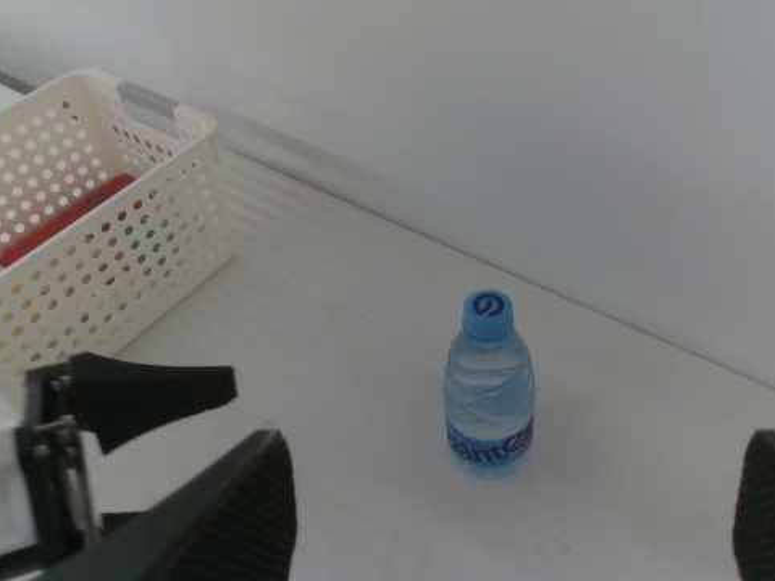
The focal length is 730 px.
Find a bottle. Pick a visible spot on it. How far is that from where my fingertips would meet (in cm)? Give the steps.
Where the fingertips would meet: at (517, 483), depth ≈ 11.9 cm
Bottle: at (490, 388), depth ≈ 46.4 cm
Ahead = object depth - fingertip depth = 46.4 - 11.9 = 34.5 cm
Right of the fingertips ≈ 0.2 cm
Down from the fingertips ≈ 3.1 cm
Distance = sqrt(ahead^2 + right^2 + down^2) = sqrt(34.5^2 + 0.2^2 + 3.1^2) = 34.6 cm
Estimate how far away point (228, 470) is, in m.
0.099
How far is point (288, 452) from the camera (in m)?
0.117
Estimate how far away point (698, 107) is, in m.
0.473
